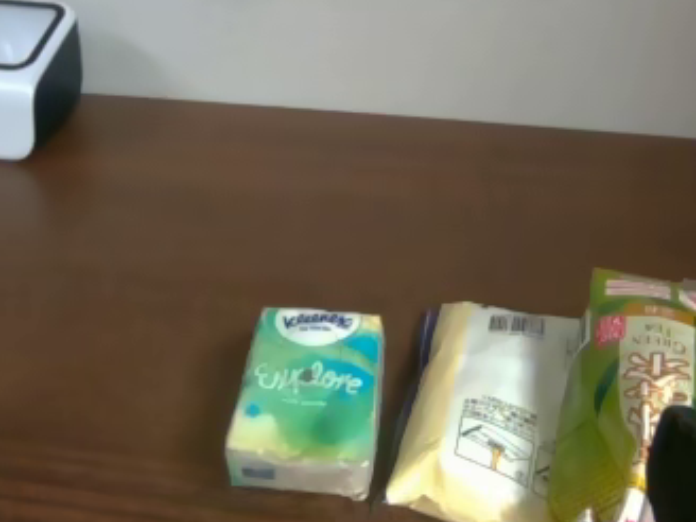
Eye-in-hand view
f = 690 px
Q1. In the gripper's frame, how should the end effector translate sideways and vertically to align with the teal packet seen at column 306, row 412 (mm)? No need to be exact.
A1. The sideways and vertical offset from the gripper's axis to the teal packet seen at column 306, row 412 is 3 millimeters to the left and 111 millimeters down.

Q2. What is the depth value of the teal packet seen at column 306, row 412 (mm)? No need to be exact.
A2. The camera is 254 millimeters from the teal packet seen at column 306, row 412.

